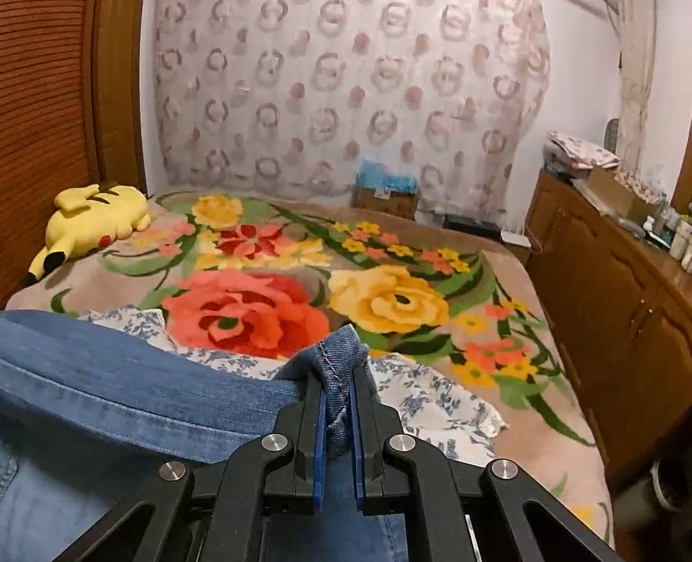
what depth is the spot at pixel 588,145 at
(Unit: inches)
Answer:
In this image, the depth of the spot at pixel 588,145 is roughly 55.3in.
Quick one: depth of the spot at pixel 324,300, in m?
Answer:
The spot at pixel 324,300 has a depth from the camera of 0.709m.
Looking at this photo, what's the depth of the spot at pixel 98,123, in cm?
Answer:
Measured from the camera, the spot at pixel 98,123 is 86.1cm away.
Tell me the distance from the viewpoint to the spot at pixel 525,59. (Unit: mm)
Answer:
The camera sees the spot at pixel 525,59 at a depth of 1381mm.
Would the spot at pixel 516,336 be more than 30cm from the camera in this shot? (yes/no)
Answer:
Yes.
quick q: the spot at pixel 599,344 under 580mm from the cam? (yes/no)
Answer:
No.
